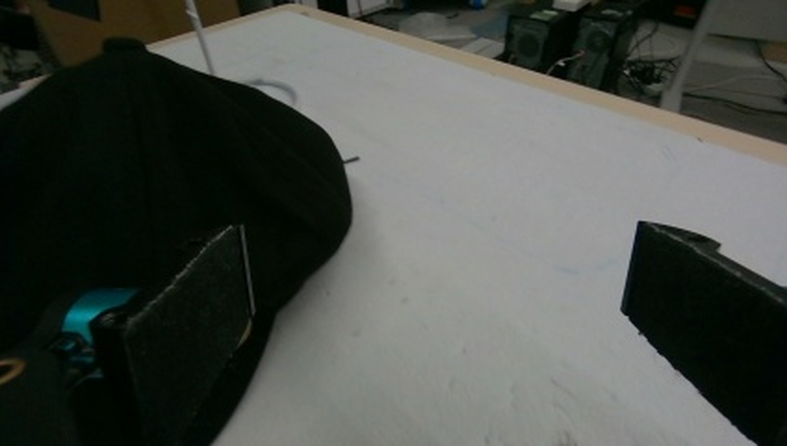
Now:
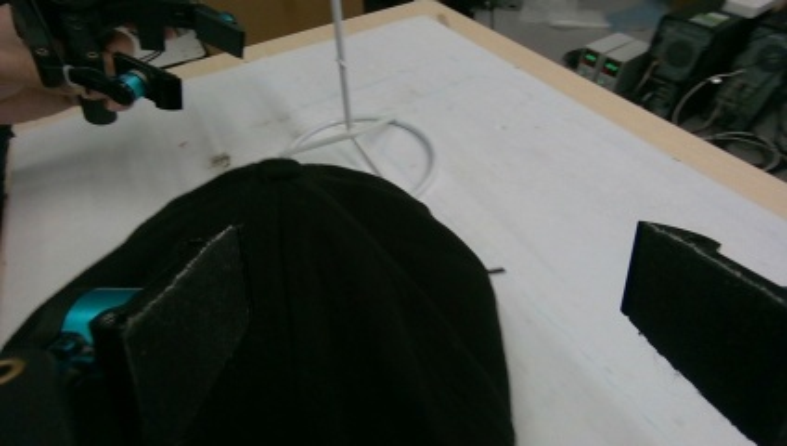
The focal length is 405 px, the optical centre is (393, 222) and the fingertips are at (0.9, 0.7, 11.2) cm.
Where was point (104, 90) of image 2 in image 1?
out of view
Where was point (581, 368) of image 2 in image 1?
[422, 203]
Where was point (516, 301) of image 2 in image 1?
[368, 174]
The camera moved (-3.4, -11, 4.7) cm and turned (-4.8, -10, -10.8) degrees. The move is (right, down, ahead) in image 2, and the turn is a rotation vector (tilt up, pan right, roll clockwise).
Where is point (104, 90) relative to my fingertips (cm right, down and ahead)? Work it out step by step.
Same point in image 1: out of view, so can't triangulate
Estimated depth ≈ 22.9 cm
Right of the camera ≈ -16.5 cm
Down from the camera ≈ -7.6 cm
Offset = (right, down, depth) - fingertips = (-16.5, -7.6, 22.9) - (0.9, 0.7, 11.2) = (-17.4, -8.3, 11.7) cm
Would closing now pinch that exact spot? no
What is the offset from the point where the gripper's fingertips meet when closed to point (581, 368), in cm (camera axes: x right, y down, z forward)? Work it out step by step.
Same point in image 1: (422, 203)
Lens distortion: small
Corrected for the turn = (422, 203) rotated by (4.8, 10, 10.8) degrees = (501, 181)
Disparity in y = 181 - 368 = -187 px
Pixels from centre = 181 - 222 = -41 px
Depth = (focal length · move down - pixels from centre · move ahead) / disparity = (405 · (-11) - (-41) · 4.7) / (-187) = (-4455 - (-192.7)) / (-187) = -4262.3 / (-187) = 22.8 cm
Right of the camera = (x - centre x) · depth / focal length = (581 - 393) · 22.8 / 405 = 10.6 cm
Down from the camera = (y - centre y) · depth / focal length = (368 - 222) · 22.8 / 405 = 8.2 cm
Offset = (right, down, depth) - fingertips = (10.6, 8.2, 22.8) - (0.9, 0.7, 11.2) = (9.7, 7.5, 11.6) cm
Would closing now pinch that exact spot? no
